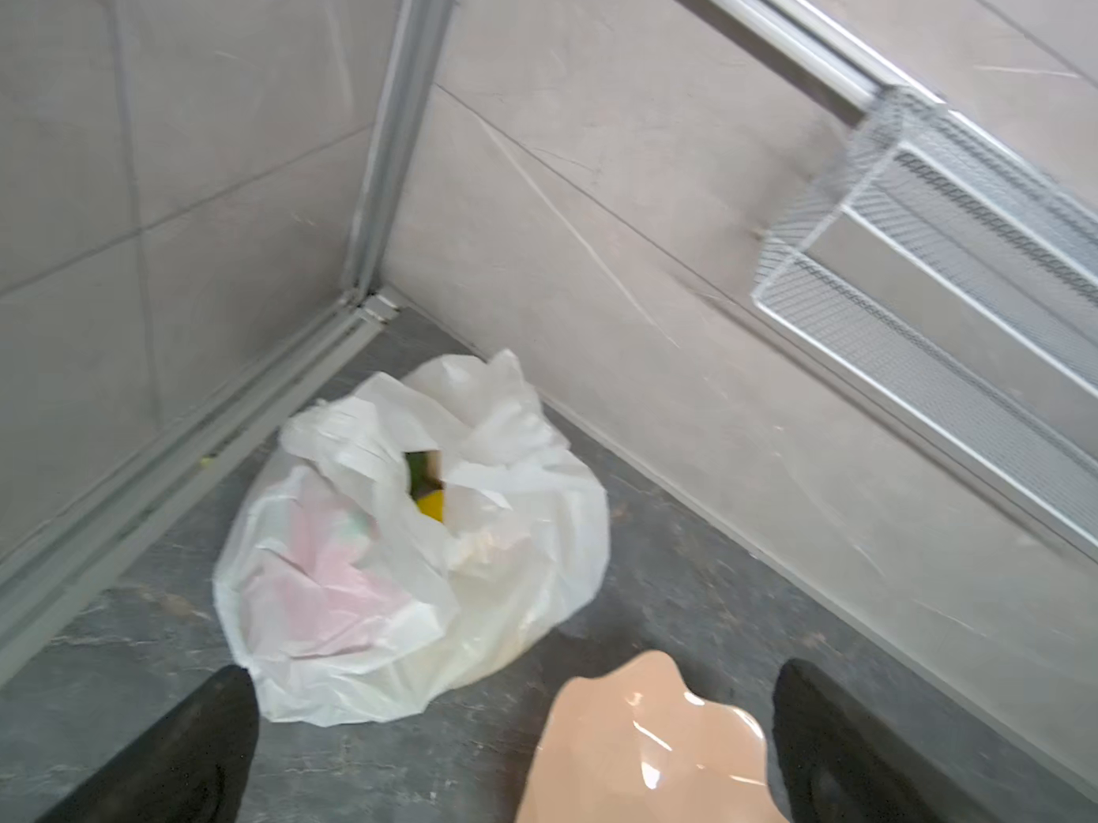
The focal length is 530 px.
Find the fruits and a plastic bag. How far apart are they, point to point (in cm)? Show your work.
Fruits: at (429, 504), depth: about 39.2 cm
Plastic bag: at (417, 561), depth: about 35.4 cm
Difference across the image: about 2.9 cm
Depth difference = 39.2 - 35.4 = 3.8 cm
Straight-line distance = sqrt(difference across the image^2 + depth difference^2) = sqrt(2.9^2 + 3.8^2) = 4.8 cm
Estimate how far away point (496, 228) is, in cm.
56.4
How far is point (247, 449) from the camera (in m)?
0.48
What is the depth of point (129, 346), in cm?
40.4
